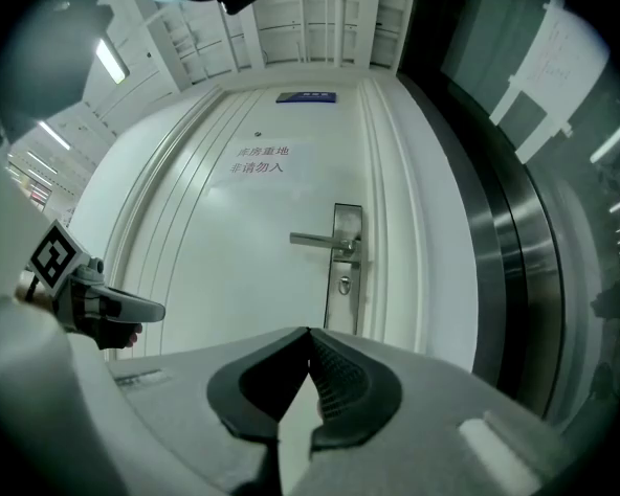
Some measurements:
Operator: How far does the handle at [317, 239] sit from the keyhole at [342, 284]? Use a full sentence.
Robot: The segment joining the keyhole at [342, 284] and the handle at [317, 239] has a length of 11.4 cm.
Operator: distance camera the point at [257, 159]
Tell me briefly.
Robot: The camera depth at the point at [257, 159] is 46.4 cm.
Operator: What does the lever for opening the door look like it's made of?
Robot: It looks like it's made of metal.
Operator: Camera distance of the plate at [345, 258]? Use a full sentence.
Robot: From the lens, the plate at [345, 258] is about 34.5 cm away.
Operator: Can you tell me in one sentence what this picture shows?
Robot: It is a wide, fisheye view of a closed white door with a lever handle, seen from behind a gripper with dark fingertips.
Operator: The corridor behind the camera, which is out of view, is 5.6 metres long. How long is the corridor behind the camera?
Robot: The corridor behind the camera is 5.6 metres long.
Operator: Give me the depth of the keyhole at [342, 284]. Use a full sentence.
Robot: Looking through the camera, the keyhole at [342, 284] is about 33.0 cm away.
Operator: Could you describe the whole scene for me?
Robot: A white door with a paper notice in red Chinese characters stands in the middle, with a small blue sign above it. A light-coloured gripper with dark fingertips reaches in from the bottom, and another device with a black-and-white square marker is on the left. Overhead there are white beams and bright strip lights, and a glass panel is on the right.
